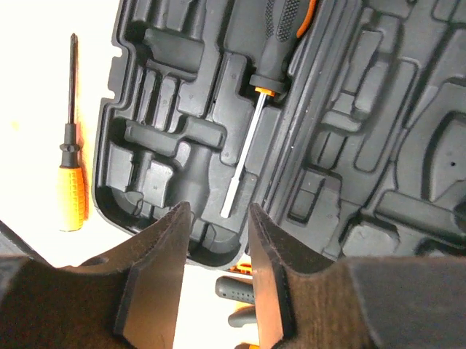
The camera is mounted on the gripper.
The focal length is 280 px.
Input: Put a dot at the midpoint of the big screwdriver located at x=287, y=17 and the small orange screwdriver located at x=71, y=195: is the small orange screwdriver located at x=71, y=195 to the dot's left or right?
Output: left
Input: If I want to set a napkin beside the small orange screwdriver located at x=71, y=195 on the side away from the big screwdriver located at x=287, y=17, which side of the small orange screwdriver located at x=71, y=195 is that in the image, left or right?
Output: left
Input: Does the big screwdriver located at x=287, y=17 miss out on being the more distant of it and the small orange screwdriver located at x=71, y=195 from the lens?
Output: yes
